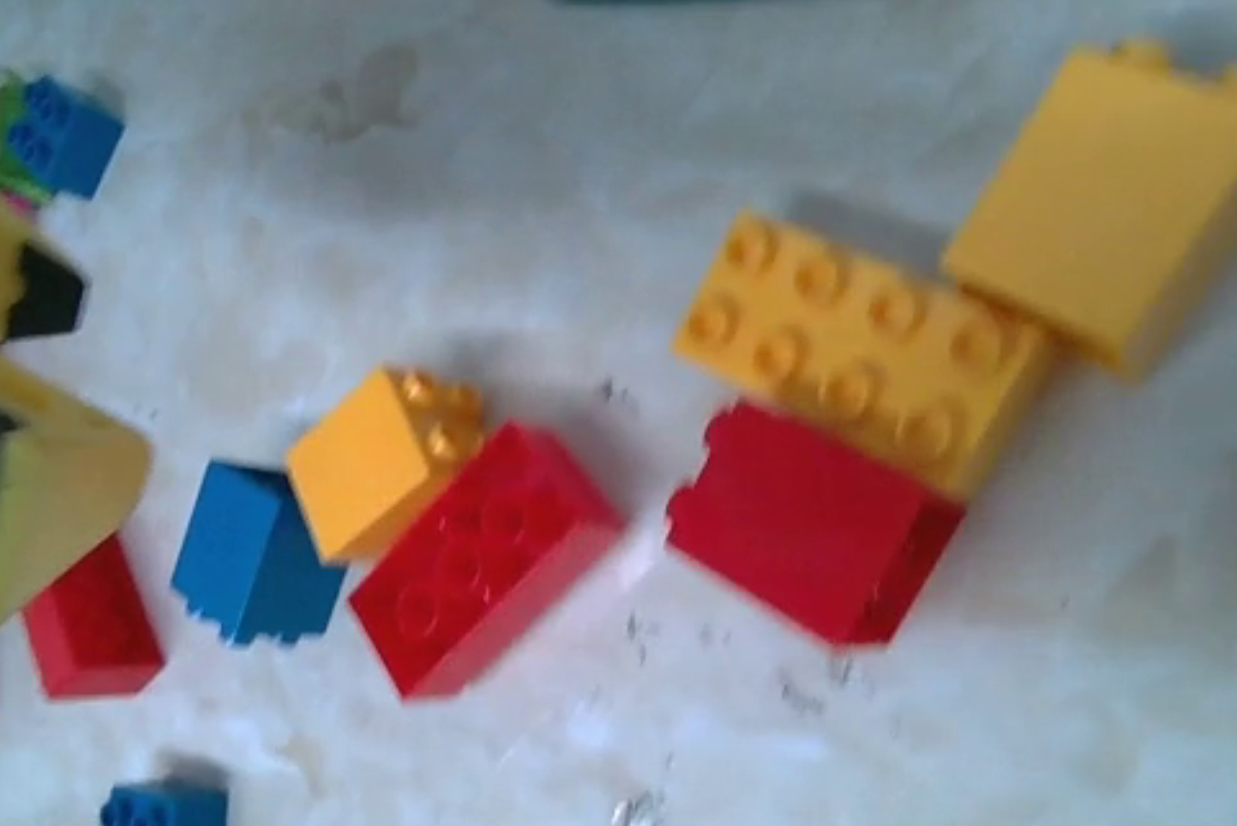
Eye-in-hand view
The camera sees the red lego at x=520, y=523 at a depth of 22.4 centimetres.
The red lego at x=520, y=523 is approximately 3.6 centimetres in width.
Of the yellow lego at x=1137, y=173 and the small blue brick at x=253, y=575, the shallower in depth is the yellow lego.
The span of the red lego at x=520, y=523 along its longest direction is 6.6 centimetres.
